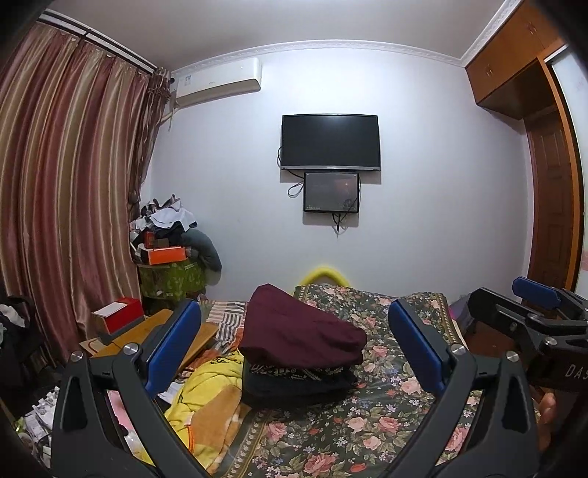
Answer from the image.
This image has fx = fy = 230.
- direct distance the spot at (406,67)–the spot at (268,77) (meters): 1.24
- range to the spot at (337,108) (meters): 1.54
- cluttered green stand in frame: Yes.
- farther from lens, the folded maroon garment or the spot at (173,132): spot at (173,132)
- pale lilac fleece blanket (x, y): Can't see any pale lilac fleece blanket.
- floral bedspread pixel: (367,422)
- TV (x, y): (330,142)
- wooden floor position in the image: No wooden floor in view.
